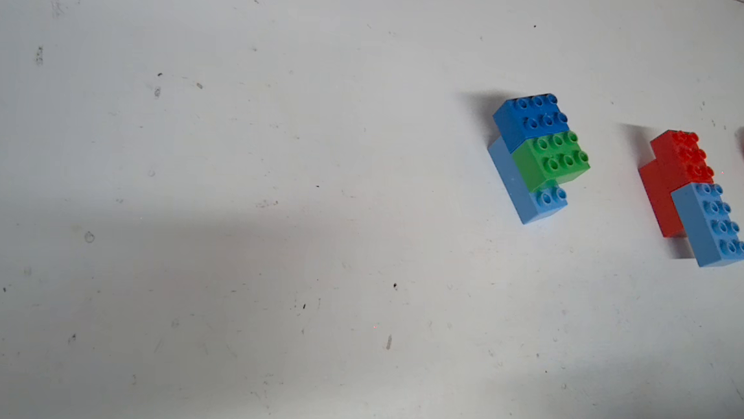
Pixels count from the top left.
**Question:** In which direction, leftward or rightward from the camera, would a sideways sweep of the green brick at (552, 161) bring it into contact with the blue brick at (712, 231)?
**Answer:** rightward

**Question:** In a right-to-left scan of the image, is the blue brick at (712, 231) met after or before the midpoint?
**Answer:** before

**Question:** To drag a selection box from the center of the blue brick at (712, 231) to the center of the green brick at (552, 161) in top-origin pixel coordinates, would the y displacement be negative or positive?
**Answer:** negative

